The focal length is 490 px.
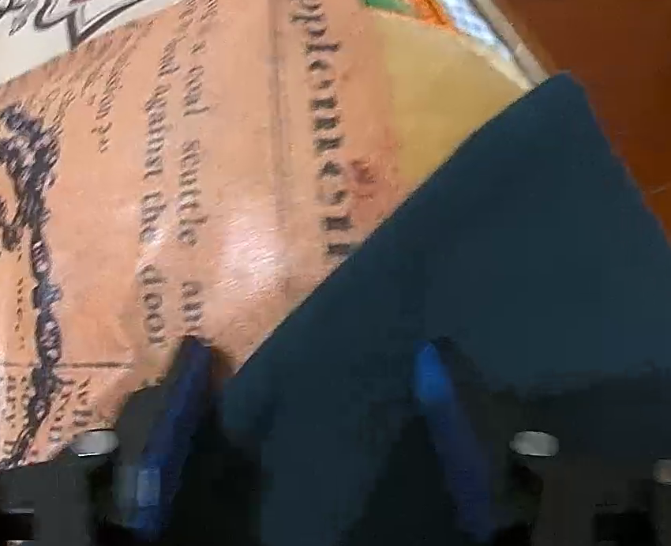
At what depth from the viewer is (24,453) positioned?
11.7 centimetres

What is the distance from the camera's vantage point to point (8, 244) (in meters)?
0.143

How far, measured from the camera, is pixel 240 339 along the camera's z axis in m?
0.117

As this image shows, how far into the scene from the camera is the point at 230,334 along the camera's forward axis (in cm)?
11.7

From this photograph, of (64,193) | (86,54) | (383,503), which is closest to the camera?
(383,503)

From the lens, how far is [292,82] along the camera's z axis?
0.141 meters

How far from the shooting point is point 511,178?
126mm

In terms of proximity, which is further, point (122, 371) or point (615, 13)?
point (615, 13)

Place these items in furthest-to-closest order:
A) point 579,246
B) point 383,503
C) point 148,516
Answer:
1. point 579,246
2. point 383,503
3. point 148,516

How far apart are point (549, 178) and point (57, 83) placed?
0.187 m

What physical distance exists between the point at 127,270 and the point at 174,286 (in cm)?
1.6

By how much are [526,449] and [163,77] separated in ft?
0.498

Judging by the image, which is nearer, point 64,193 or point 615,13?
point 64,193

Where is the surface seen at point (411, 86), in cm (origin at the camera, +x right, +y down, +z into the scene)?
(2.5, -5.8, 14.6)

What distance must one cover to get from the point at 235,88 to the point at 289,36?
0.027 m

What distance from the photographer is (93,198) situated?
137 millimetres

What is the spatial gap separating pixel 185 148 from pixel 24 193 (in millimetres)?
68

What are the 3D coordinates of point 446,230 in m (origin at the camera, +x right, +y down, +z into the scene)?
(0.028, -0.010, 0.121)

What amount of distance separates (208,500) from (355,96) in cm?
11.6

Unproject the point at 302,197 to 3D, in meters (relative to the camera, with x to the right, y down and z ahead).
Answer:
(-0.009, -0.020, 0.128)

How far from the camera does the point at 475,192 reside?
0.407 ft

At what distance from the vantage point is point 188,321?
12.0 cm

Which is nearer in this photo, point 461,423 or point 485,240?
point 461,423
